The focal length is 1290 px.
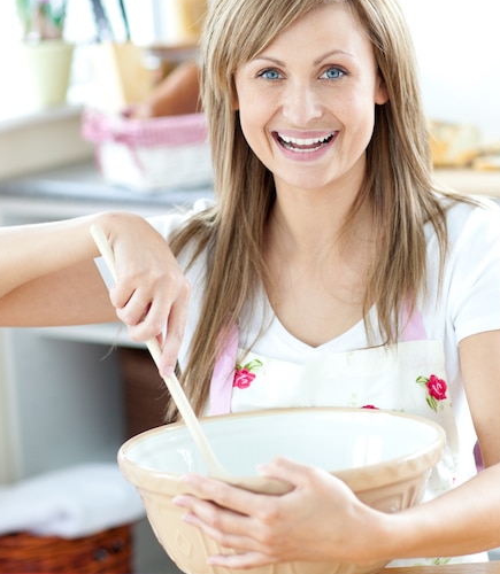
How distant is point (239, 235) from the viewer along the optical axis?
1596 millimetres

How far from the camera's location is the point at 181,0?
9.47ft

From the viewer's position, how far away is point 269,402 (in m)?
1.50

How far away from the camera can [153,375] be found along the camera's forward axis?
2.81 metres

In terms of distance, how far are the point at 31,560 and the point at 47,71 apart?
1.08 metres

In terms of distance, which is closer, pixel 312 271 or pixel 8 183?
pixel 312 271

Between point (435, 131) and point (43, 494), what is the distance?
1.09 metres

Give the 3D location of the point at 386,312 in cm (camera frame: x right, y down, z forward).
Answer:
(16, 3, 149)

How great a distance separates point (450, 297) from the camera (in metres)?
1.48

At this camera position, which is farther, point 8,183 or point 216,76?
point 8,183

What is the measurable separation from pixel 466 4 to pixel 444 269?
4.17ft

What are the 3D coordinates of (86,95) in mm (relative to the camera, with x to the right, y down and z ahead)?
(-394, -462, 3119)

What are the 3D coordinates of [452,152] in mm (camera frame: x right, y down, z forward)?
(394, -263, 2503)

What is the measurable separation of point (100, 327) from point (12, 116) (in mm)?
501

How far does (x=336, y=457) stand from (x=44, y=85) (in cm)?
185

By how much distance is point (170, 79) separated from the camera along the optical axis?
8.59ft

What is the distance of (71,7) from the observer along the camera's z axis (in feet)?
10.8

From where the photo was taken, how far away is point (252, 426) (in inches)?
49.9

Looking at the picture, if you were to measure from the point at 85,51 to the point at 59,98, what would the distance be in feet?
0.50

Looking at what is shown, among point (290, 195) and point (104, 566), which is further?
point (104, 566)

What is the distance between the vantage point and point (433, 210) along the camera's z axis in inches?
60.2
